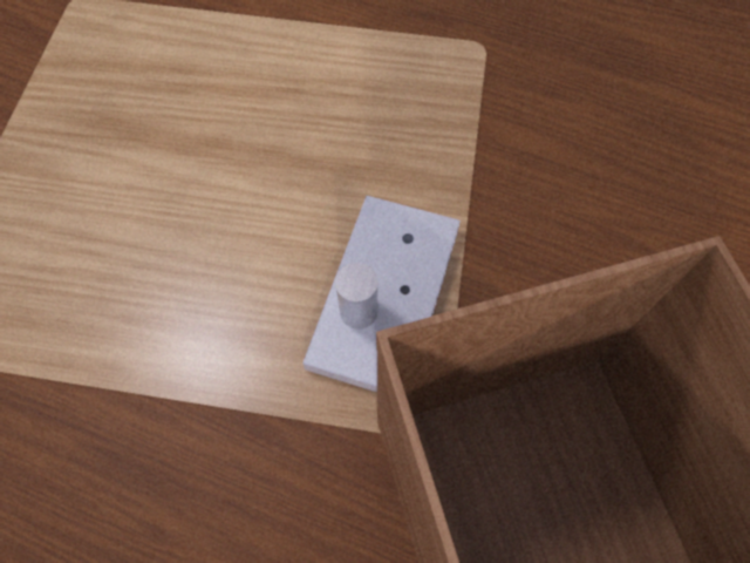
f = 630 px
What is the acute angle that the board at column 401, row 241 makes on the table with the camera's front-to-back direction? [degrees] Roughly 18°
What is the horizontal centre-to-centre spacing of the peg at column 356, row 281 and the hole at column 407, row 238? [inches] Roughly 2 inches
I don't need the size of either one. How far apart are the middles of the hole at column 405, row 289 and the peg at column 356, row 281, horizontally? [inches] Roughly 1 inch
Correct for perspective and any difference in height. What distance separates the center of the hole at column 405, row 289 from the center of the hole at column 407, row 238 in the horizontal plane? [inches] Roughly 1 inch
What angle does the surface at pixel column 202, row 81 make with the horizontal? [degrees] Roughly 0°
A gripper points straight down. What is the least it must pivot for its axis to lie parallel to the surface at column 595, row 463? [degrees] Roughly 90°
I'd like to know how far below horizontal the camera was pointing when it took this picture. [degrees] Roughly 65°
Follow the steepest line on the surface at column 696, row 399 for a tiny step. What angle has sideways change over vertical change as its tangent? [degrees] Roughly 0°
